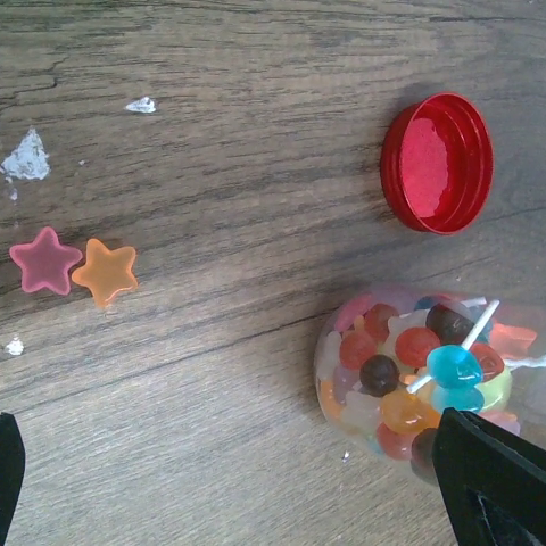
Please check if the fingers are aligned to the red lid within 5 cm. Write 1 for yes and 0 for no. 0
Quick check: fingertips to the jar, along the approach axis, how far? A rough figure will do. About 6 cm
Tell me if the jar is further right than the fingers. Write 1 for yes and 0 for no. 1
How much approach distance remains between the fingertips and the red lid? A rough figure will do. About 15 cm
